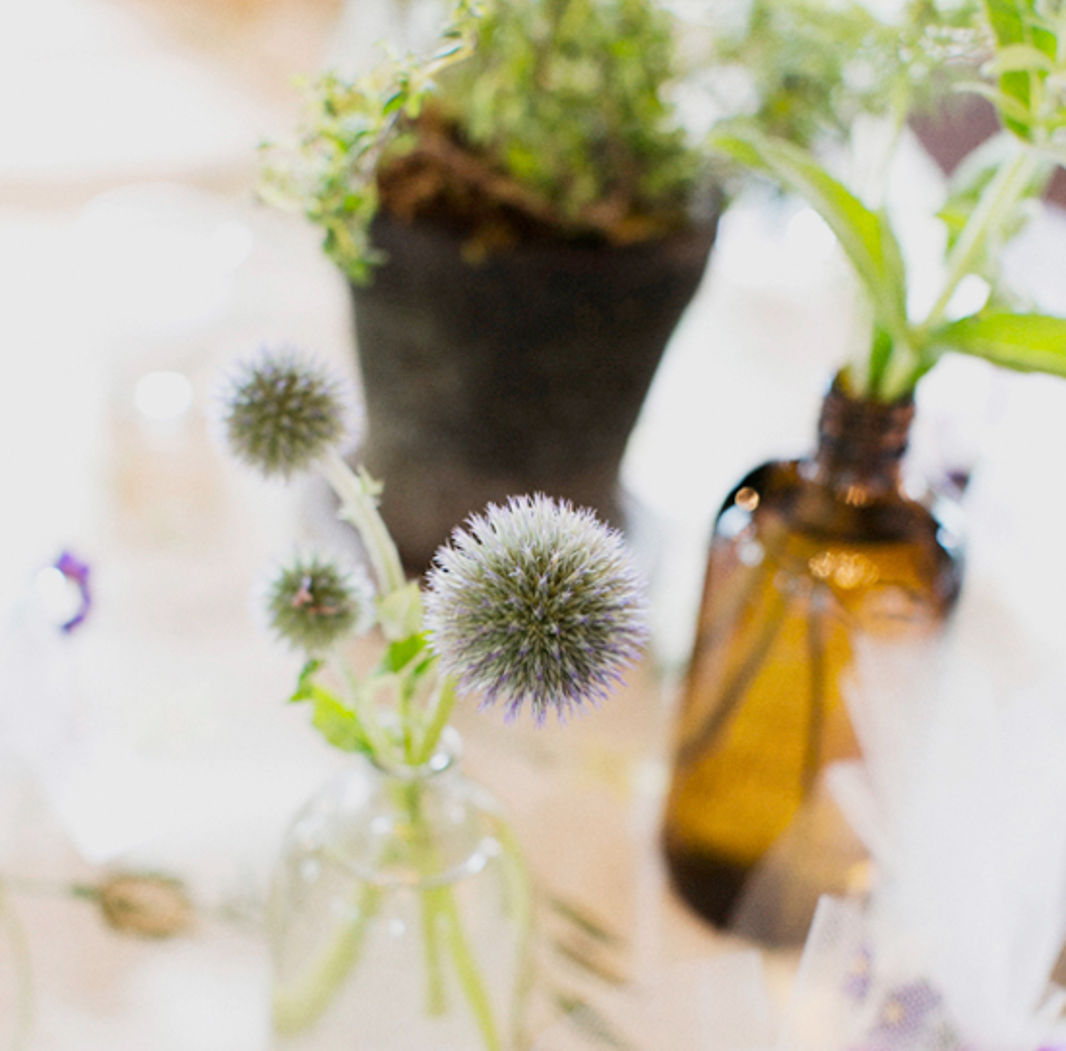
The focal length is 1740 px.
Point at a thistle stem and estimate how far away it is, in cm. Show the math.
Position in the image: (365, 520)
Edge pixels: (330, 450), (398, 588)
Size in the image = sqrt((398 - 330)^2 + (588 - 450)^2) = 154 px
Actual size ≈ 3.2 cm
Depth = focal length * actual size / size in the image = 1740 * 3.2 / 154 = 36.2 cm
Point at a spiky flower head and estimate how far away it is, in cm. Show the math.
Position in the image: (535, 605)
Edge pixels: (440, 549), (628, 664)
Size in the image = sqrt((628 - 440)^2 + (664 - 549)^2) = 220 px
Actual size ≈ 3.9 cm
Depth = focal length * actual size / size in the image = 1740 * 3.9 / 220 = 30.8 cm
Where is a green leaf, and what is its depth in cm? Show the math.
Position in the image: (836, 214)
Edge pixels: (749, 128), (906, 340)
Size in the image = sqrt((906 - 749)^2 + (340 - 128)^2) = 264 px
Actual size ≈ 6.0 cm
Depth = focal length * actual size / size in the image = 1740 * 6.0 / 264 = 39.5 cm
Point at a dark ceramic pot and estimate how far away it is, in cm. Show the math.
Position in the image: (508, 369)
Edge pixels: (365, 462), (714, 233)
Size in the image = sqrt((714 - 365)^2 + (462 - 233)^2) = 417 px
Actual size ≈ 13.3 cm
Depth = focal length * actual size / size in the image = 1740 * 13.3 / 417 = 55.5 cm
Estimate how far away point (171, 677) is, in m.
0.56
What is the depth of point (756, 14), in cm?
54.1
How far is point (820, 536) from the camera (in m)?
0.47
